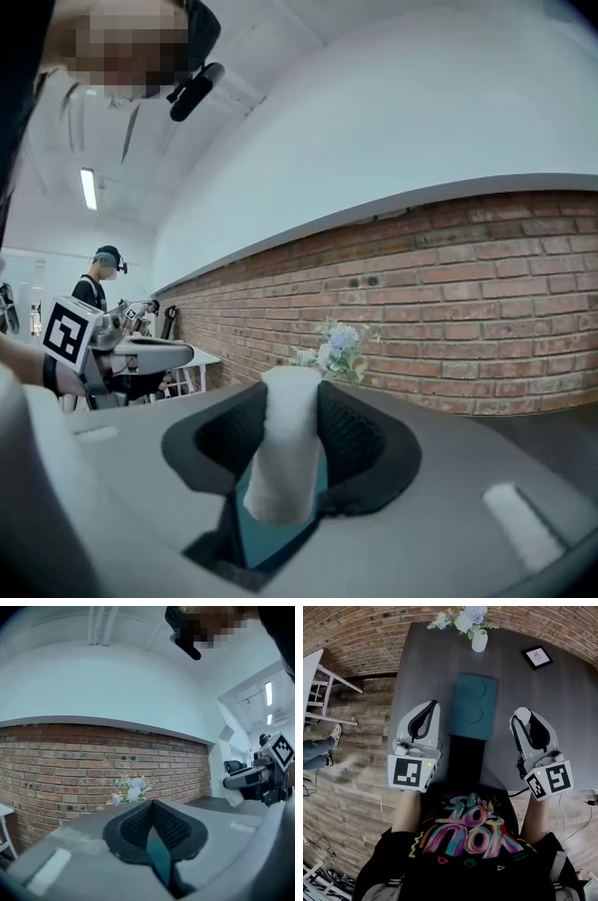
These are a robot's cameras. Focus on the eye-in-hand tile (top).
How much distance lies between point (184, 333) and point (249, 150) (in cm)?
188.6

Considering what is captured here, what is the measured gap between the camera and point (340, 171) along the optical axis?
524 millimetres

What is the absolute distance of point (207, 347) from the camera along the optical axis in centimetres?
134.1

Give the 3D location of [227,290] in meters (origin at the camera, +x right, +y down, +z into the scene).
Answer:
(-0.504, -0.053, 1.178)

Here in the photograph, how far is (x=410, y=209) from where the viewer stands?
1.656 ft

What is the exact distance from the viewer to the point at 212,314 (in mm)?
1307

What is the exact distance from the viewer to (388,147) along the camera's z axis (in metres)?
0.418

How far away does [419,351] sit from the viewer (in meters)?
0.477

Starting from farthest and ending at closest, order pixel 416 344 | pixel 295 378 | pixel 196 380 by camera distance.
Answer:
1. pixel 196 380
2. pixel 416 344
3. pixel 295 378

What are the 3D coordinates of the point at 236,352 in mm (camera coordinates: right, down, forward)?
(-399, 342, 1064)

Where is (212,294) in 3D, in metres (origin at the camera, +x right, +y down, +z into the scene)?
(-0.703, -0.041, 1.331)

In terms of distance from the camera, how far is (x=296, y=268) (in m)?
0.802

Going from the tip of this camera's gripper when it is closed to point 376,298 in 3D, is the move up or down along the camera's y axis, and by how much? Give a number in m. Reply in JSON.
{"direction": "up", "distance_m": 0.053}

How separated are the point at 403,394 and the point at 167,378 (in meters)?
0.636

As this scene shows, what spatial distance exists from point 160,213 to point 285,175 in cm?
356.2

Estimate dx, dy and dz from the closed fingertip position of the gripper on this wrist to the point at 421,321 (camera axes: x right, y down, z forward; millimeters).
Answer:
(387, 16, 376)

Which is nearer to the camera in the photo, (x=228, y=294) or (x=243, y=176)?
(x=243, y=176)

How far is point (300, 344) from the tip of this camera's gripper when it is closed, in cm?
67.1

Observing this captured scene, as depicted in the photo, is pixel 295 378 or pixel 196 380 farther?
pixel 196 380

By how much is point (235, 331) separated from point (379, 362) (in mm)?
864

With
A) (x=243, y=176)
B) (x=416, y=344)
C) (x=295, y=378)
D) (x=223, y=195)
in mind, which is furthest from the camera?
(x=223, y=195)

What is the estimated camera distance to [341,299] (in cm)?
65.7

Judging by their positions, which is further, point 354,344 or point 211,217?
point 211,217

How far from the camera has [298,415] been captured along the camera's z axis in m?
0.100

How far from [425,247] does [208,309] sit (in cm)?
147.2

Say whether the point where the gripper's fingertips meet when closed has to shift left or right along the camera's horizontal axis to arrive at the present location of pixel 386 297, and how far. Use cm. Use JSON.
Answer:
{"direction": "right", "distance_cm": 30.4}

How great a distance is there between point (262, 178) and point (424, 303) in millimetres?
911
